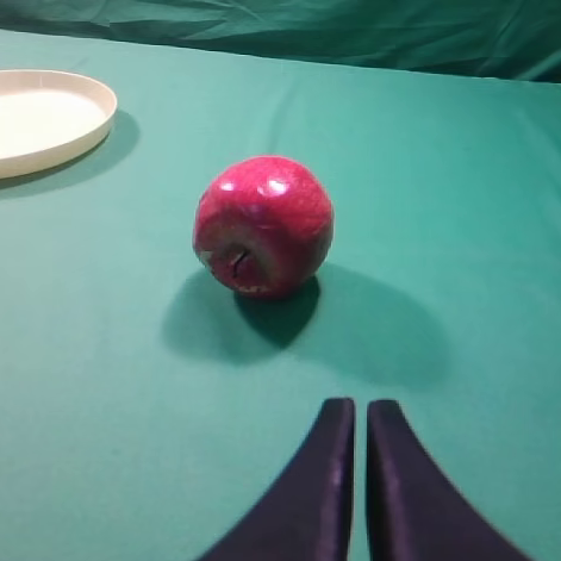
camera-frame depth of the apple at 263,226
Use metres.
0.30 m
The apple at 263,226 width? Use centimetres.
8 cm
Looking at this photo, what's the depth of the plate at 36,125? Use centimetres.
50 cm
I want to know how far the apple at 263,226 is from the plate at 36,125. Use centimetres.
32 cm
